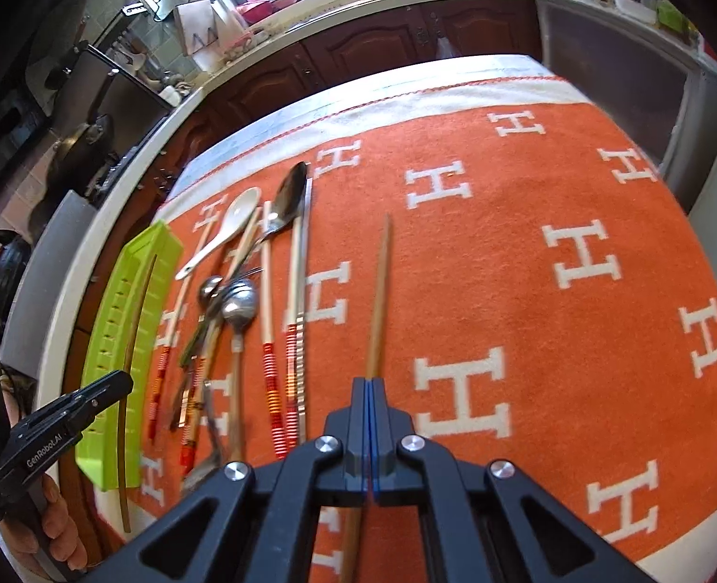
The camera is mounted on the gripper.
Now find how far the orange H-pattern cloth at <531, 277> is from the lighter wooden chopstick at <378, 297>. 9.0 cm
Which one is less deep in the scene, the spot at pixel <514, 411> or the orange H-pattern cloth at <531, 277>? the spot at pixel <514, 411>
I wonder if the spot at pixel <533, 466> is further away from the camera than the lighter wooden chopstick at <378, 297>. Write 1 for yes and 0 for no. 0
Report the depth value at the spot at pixel <385, 545>. 10.2 cm
Is the spot at pixel <587, 366> nearer the camera than the spot at pixel <450, 457> is? Write 1 for yes and 0 for no. 0
Can you tell how far the spot at pixel <477, 312> is from the camera? 14.4 cm
